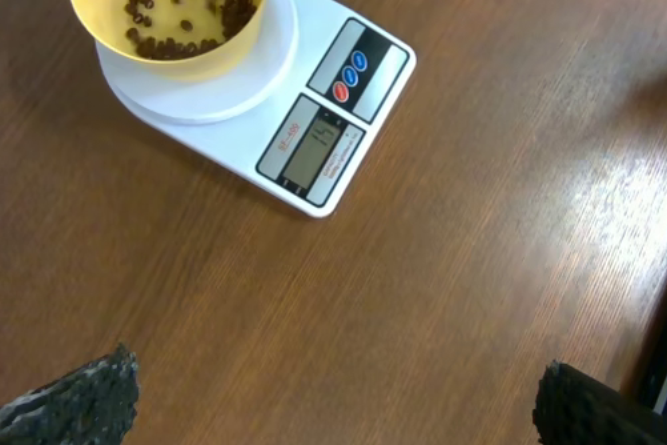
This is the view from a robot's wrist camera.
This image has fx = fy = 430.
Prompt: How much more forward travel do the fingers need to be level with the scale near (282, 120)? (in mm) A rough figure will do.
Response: 243

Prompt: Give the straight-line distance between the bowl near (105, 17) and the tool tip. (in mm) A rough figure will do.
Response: 286

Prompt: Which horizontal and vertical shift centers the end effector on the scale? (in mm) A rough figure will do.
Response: 44 left; 6 up

